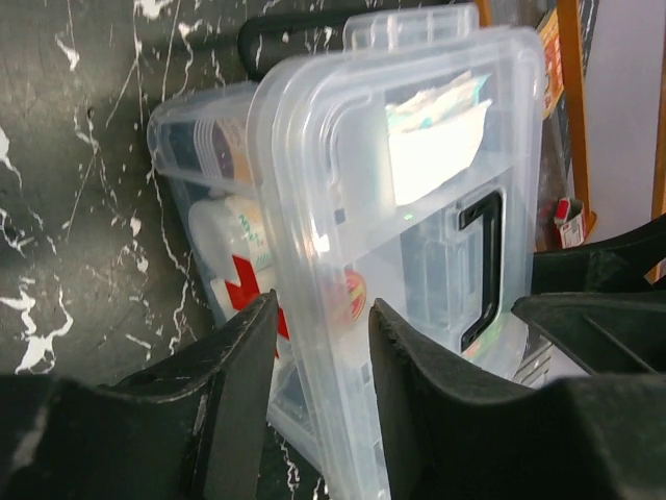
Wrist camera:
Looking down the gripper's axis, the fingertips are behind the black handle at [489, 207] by 2.4 inches.
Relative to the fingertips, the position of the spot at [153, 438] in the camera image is lower.
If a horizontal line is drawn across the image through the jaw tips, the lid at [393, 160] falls above it.
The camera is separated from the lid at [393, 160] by 6.2 inches.
